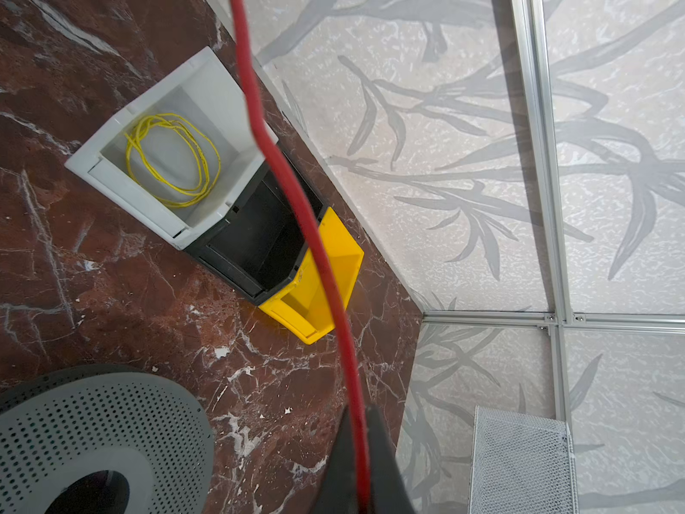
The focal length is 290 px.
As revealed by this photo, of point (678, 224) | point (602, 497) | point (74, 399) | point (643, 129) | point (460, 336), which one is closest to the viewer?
point (74, 399)

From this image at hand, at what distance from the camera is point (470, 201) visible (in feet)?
1.91

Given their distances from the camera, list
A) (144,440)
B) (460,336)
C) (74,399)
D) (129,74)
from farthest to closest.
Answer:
1. (460,336)
2. (129,74)
3. (144,440)
4. (74,399)

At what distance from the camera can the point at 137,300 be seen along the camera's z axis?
33.9cm

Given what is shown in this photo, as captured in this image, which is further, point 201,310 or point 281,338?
point 281,338

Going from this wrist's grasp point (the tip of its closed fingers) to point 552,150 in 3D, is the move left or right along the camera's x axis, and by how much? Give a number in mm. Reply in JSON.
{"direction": "right", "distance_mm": 306}

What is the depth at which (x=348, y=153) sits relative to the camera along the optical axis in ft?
1.96

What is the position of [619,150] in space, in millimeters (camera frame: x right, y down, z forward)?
(427, -153, 411)

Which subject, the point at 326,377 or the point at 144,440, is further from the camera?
the point at 326,377

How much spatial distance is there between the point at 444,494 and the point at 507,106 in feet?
2.62

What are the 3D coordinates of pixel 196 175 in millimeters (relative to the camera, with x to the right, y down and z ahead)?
(-190, -100, 395)

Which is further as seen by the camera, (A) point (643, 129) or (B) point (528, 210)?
(B) point (528, 210)

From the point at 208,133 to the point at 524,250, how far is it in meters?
0.65

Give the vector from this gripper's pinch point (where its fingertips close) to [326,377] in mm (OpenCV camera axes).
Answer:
(-35, 165, 465)

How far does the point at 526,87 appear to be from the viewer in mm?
363

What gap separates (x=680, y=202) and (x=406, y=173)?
457 millimetres

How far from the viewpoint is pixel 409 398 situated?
86.6 cm

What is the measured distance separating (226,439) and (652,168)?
0.73 metres

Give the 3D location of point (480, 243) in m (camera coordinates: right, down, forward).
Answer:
(0.329, -0.029, 0.661)

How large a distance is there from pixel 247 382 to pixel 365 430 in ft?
1.32

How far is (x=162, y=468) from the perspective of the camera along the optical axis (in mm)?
286

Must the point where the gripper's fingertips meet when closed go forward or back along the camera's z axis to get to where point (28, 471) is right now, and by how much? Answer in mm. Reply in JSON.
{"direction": "forward", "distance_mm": 129}

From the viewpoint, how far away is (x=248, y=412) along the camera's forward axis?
430mm

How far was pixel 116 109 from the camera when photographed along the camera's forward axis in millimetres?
338

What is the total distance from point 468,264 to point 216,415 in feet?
2.05

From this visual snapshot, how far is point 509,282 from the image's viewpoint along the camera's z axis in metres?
0.73

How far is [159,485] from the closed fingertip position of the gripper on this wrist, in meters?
0.30
